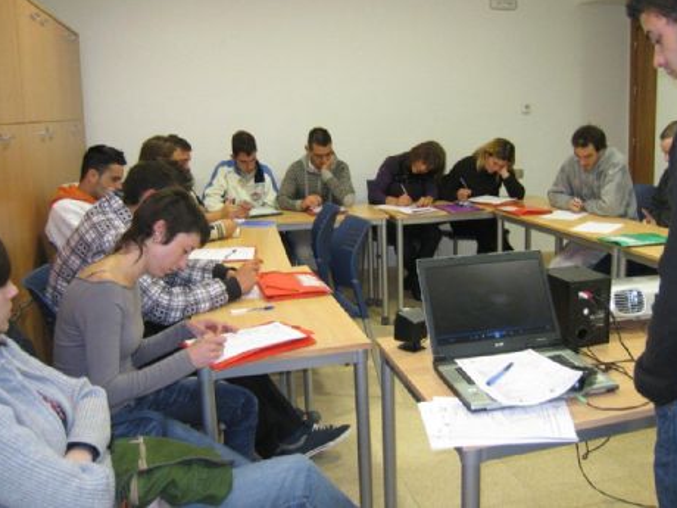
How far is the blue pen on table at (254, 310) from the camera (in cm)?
218.9
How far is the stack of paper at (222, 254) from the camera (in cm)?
300.2
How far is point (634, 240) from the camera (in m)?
3.22
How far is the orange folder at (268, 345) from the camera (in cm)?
175.6
